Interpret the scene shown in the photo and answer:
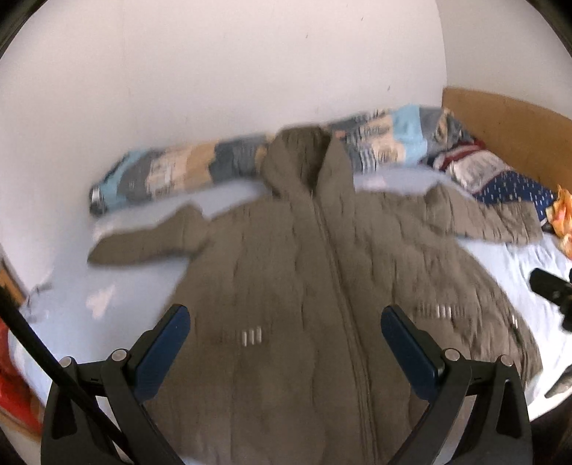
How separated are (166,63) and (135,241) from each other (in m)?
1.087

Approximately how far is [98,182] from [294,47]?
116.8 cm

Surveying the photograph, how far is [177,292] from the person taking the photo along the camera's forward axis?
0.319m

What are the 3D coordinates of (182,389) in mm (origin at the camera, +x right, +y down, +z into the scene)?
(-116, 173, 187)

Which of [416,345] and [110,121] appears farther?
[110,121]

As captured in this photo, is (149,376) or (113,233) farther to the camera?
(113,233)

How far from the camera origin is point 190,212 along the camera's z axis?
19.40 inches

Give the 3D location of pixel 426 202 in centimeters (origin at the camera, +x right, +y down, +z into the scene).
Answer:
(32.2, -7.1, 44.5)

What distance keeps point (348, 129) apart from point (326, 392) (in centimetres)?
91.7

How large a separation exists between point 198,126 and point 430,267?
49.71 inches

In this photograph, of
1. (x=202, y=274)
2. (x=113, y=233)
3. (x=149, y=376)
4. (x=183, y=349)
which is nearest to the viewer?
(x=149, y=376)

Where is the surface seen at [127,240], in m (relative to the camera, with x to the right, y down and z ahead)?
(-0.416, 0.018, 0.491)

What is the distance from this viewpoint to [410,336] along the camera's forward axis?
72 mm

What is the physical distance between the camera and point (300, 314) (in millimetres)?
263

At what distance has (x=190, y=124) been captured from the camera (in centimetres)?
109.6

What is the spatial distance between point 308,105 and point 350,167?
68.7 cm

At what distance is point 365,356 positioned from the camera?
208 millimetres

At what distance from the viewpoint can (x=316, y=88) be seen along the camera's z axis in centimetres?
103.4

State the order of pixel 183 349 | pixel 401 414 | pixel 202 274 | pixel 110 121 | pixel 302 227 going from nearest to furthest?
1. pixel 401 414
2. pixel 183 349
3. pixel 202 274
4. pixel 302 227
5. pixel 110 121

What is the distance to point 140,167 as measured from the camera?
796 millimetres

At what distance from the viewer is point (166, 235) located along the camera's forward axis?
1.494ft

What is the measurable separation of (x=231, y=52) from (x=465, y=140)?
125.0 centimetres

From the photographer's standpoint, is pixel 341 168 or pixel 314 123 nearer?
pixel 341 168
